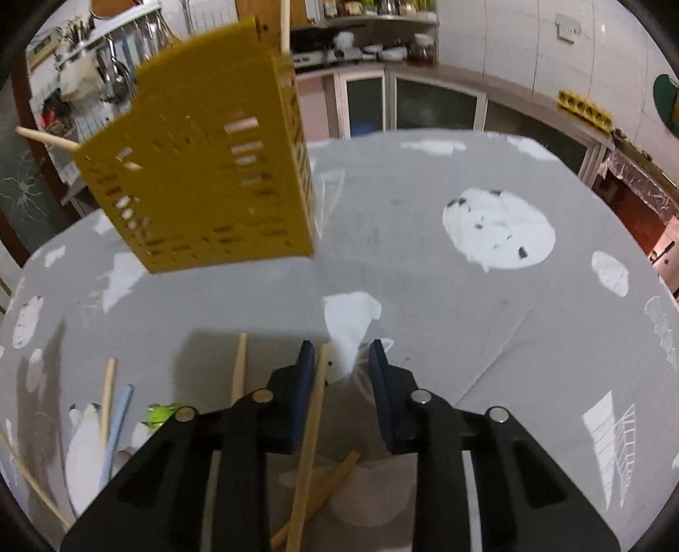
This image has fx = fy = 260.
Is the surface at (528, 143) at less than 0.5 m from the camera? Yep
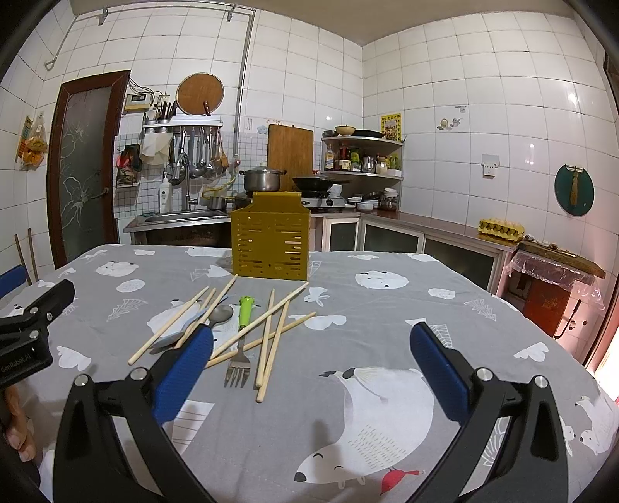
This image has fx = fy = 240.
Is the surface at (341, 375) at less than 0.3 m from the camera? Yep
